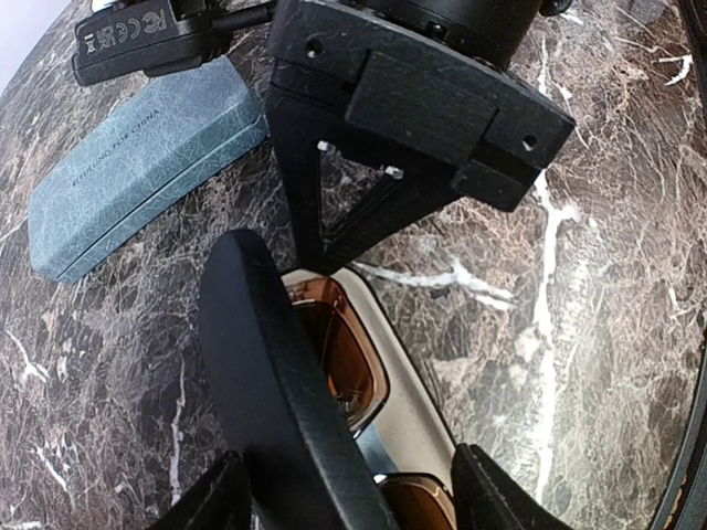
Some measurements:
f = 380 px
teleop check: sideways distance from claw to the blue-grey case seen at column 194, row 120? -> left: 76 mm
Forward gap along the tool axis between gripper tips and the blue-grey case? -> 117 mm
